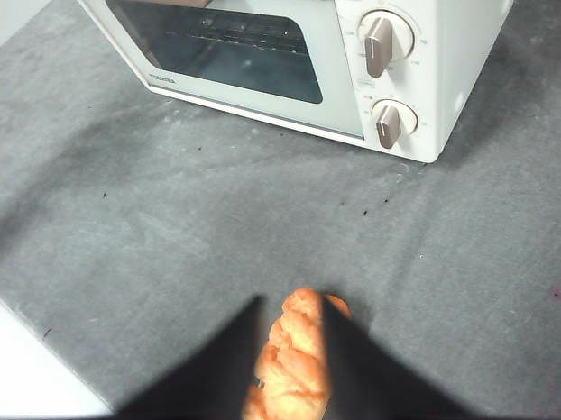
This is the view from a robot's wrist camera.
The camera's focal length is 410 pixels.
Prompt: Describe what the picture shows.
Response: A white toaster oven with two knobs sits on a dark grey surface, with a golden-brown, braided bread-like item nearer the camera and a blurred area around it.

Prompt: what's the real distance the point at (389,68) to the bread at pixel (290,363)
Response: My estimate is 21.4 cm.

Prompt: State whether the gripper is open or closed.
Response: It can't be told for sure, because the area where the gripper would be is blurred.

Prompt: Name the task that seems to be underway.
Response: Possibly handling bread near a toaster oven

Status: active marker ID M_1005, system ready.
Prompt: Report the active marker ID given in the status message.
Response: M_1005

